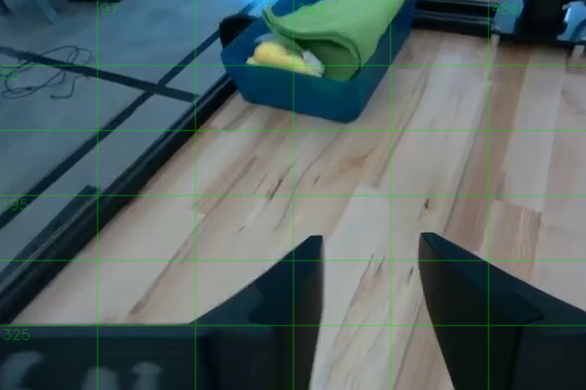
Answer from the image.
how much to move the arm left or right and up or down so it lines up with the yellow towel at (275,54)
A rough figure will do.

Left by 79 millimeters, up by 50 millimeters.

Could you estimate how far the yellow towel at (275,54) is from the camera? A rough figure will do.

424 millimeters.

